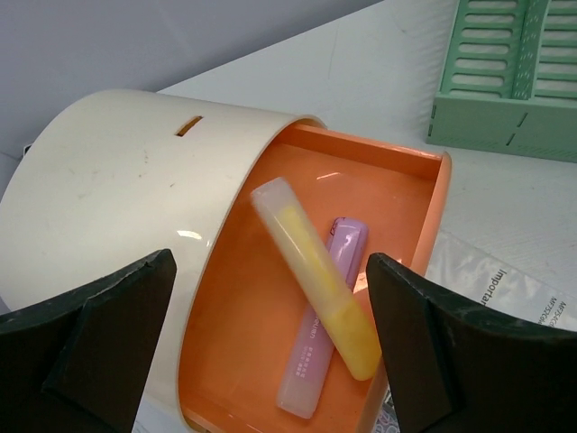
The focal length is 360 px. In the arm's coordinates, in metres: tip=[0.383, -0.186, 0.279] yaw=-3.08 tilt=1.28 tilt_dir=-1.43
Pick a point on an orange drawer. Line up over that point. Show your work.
Orange drawer: pixel (234, 308)
Going straight down, the gripper lands at: (295, 285)
Error right in the image ≈ -0.045 m
Error up in the image ≈ -0.007 m
Image right, in the arm's axes = (cos(yaw), sin(yaw)) = (cos(-3.08), sin(-3.08)) = (-0.998, -0.062)
Image up, in the arm's axes = (-sin(yaw), cos(yaw)) = (0.062, -0.998)
Move = error right · image right + error up · image up = -0.045 · (-0.998, -0.062) + (-0.007) · (0.062, -0.998) = (0.044, 0.010) m
Target = tip + move = (0.383, -0.186) + (0.044, 0.010) = (0.427, -0.176) m
Distance to move = √(0.044² + 0.010²) = 0.045 m
Lined up already (within 0.02 m)? 0.045 ≥ 0.02, so no
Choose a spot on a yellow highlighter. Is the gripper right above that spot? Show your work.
Yellow highlighter: pixel (315, 280)
Going straight down, the gripper lands at: (295, 285)
Error right in the image ≈ 0.012 m
Error up in the image ≈ 0.002 m
Image right, in the arm's axes = (cos(yaw), sin(yaw)) = (cos(-3.08), sin(-3.08)) = (-0.998, -0.062)
Image up, in the arm's axes = (-sin(yaw), cos(yaw)) = (0.062, -0.998)
Move = error right · image right + error up · image up = 0.012 · (-0.998, -0.062) + 0.002 · (0.062, -0.998) = (-0.012, -0.003) m
Target = tip + move = (0.383, -0.186) + (-0.012, -0.003) = (0.371, -0.189) m
Distance to move = √((-0.012)² + (-0.003)²) = 0.012 m
Lined up (within 0.02 m)? 0.012 < 0.02, so yes
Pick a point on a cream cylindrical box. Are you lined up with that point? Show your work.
Cream cylindrical box: pixel (118, 180)
Going straight down, the gripper lands at: (295, 285)
Error right in the image ≈ -0.094 m
Error up in the image ≈ 0.056 m
Image right, in the arm's axes = (cos(yaw), sin(yaw)) = (cos(-3.08), sin(-3.08)) = (-0.998, -0.062)
Image up, in the arm's axes = (-sin(yaw), cos(yaw)) = (0.062, -0.998)
Move = error right · image right + error up · image up = -0.094 · (-0.998, -0.062) + 0.056 · (0.062, -0.998) = (0.097, -0.050) m
Target = tip + move = (0.383, -0.186) + (0.097, -0.050) = (0.480, -0.236) m
Distance to move = √(0.097² + (-0.050)²) = 0.109 m
Lined up (within 0.02 m)? 0.109 ≥ 0.02, so no
